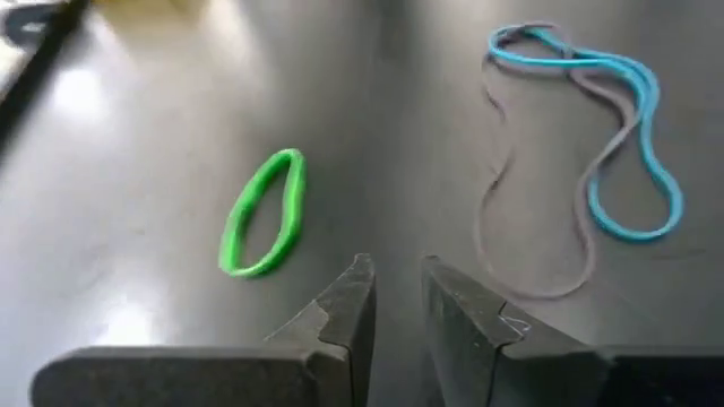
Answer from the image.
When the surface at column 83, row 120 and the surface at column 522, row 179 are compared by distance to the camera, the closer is the surface at column 522, row 179.
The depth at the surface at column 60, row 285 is 234 mm.
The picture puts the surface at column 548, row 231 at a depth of 152 mm.
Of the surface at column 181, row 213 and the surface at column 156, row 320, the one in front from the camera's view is the surface at column 156, row 320.
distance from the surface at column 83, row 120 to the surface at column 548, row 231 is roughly 383 mm
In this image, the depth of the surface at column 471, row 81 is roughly 202 mm.
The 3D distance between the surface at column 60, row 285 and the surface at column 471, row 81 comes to 284 mm.
